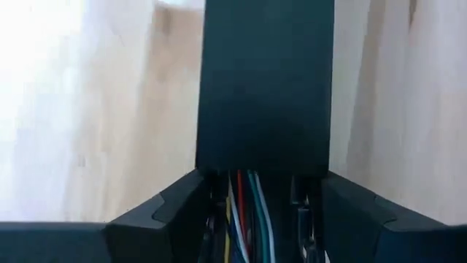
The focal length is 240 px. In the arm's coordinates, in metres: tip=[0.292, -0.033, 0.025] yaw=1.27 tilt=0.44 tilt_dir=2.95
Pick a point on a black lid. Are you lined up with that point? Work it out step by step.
Black lid: at (265, 112)
Going straight down, the gripper lands at: (257, 174)
Offset right in the picture: about 0.003 m
Offset up in the picture: about 0.025 m
Picture right, in the arm's axes = (cos(yaw), sin(yaw)) = (cos(1.27), sin(1.27)) = (0.296, 0.955)
Picture up, in the arm's axes = (-sin(yaw), cos(yaw)) = (-0.955, 0.296)
Move = offset right * picture right + offset up * picture up = 0.003 * (0.296, 0.955) + 0.025 * (-0.955, 0.296) = (-0.023, 0.010) m
Target = tip + move = (0.292, -0.033) + (-0.023, 0.010) = (0.269, -0.023) m
Length of the move = sqrt((-0.023)^2 + 0.010^2) = 0.025 m
Lined up (within 0.02 m)? 0.025 >= 0.02, so no
